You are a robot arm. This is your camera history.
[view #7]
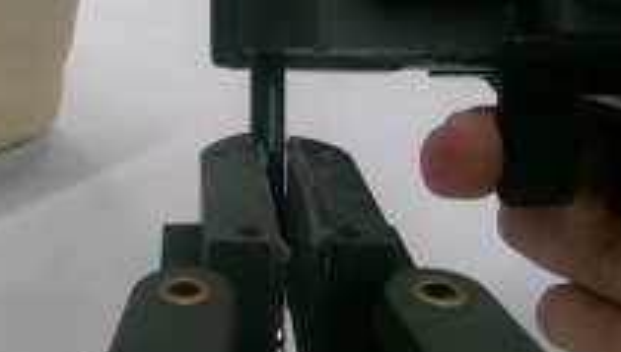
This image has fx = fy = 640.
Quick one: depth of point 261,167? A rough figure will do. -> 0.10 metres
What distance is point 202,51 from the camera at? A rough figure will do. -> 0.37 metres
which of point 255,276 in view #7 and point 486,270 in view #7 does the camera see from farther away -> point 486,270 in view #7
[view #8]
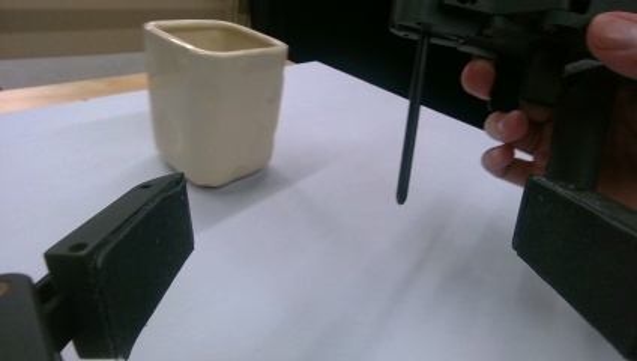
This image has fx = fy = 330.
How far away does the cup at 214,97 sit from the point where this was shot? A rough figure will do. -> 0.21 metres
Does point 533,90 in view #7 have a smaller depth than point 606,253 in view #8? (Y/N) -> N
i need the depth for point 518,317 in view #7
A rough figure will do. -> 0.28 metres
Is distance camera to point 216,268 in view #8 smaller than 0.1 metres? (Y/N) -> N
